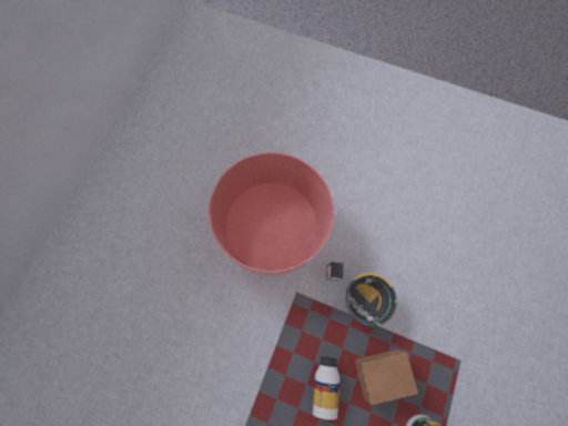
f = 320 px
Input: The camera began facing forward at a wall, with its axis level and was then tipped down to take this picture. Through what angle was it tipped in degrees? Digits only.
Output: 74
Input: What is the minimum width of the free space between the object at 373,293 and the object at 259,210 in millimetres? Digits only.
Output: 85
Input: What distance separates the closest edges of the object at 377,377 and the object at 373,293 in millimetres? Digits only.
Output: 56
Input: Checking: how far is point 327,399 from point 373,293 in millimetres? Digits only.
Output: 212
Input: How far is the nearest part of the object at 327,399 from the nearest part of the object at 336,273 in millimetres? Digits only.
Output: 144
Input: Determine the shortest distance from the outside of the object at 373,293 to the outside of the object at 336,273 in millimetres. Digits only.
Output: 16
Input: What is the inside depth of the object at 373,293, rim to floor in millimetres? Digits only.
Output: 42
